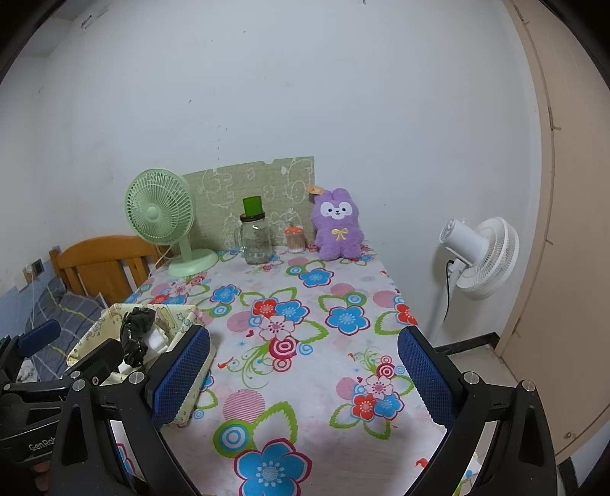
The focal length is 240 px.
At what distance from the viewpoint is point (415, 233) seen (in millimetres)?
772

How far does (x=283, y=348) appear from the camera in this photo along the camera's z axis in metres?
0.365

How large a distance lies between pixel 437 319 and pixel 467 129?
82.3 cm

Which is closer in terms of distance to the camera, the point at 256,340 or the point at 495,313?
the point at 256,340

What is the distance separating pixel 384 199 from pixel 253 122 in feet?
1.609

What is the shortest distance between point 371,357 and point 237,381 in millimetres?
205

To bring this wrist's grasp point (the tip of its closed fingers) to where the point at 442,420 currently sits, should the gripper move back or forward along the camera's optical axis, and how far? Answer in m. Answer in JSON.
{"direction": "back", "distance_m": 0.071}

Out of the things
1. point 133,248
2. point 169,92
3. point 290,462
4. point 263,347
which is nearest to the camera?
point 290,462

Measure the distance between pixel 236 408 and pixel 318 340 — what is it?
174 mm

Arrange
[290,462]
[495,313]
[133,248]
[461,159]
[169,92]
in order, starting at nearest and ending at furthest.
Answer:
1. [290,462]
2. [169,92]
3. [461,159]
4. [133,248]
5. [495,313]

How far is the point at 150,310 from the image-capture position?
11.47 inches

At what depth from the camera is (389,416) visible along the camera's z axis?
0.231 metres

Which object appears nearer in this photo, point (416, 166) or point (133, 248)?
point (416, 166)

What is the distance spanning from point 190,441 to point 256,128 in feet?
2.527

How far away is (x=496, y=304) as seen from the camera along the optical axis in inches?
36.07

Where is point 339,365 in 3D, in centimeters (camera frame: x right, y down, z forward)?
(5.3, 15.4, 32.1)

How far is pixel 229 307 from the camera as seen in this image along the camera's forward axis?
0.483m

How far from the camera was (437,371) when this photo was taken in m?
0.071

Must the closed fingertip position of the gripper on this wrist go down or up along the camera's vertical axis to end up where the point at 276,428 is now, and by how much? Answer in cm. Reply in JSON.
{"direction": "down", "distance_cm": 16.6}

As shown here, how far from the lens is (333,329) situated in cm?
39.6

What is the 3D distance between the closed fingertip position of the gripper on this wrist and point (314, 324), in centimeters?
29.5

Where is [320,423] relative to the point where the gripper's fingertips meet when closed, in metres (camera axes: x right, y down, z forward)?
(0.020, 0.161, 0.107)

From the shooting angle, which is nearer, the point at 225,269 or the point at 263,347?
the point at 263,347

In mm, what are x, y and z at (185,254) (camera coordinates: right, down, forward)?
(-370, -23, 675)

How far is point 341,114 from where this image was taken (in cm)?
61.4

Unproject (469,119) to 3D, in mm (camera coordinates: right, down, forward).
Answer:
(611, -519, 578)

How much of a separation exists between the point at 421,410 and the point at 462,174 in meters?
0.803
